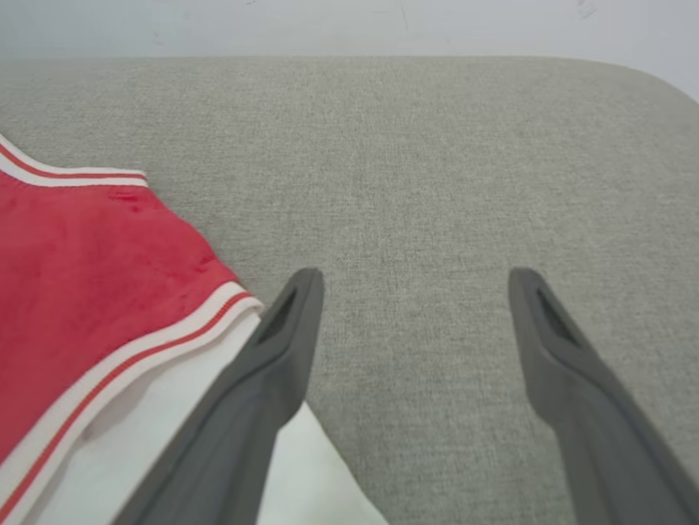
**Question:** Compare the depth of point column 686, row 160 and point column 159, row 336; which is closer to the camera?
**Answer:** Point column 159, row 336.

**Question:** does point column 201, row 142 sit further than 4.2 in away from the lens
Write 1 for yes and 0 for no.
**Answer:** 1

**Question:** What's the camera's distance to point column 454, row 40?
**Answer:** 20.8 in.

